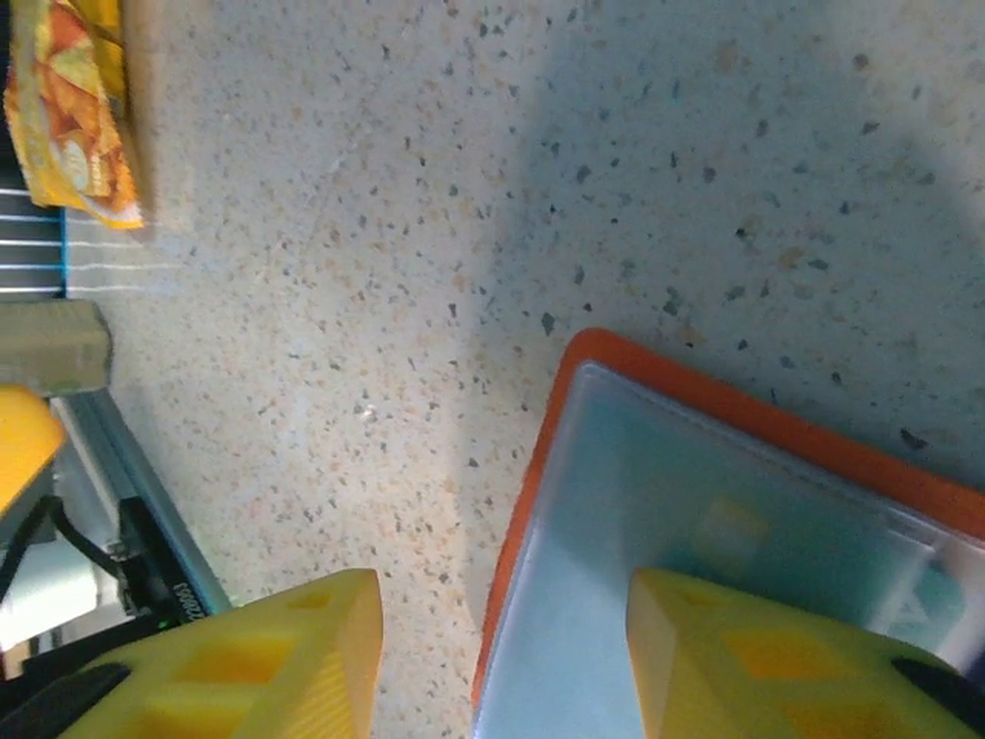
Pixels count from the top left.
### how much do i slide the jaws over and up or down so they're lined up on the snack bag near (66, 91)
[centimetres] A rough figure will do. Say it as you would aloud.
Eighteen centimetres left; seven centimetres up.

### Report the distance the snack bag lies ahead of the fingertips along the gripper's heading. [centimetres] A rough figure will do. Say it as you would aloud.
Twenty-one centimetres.

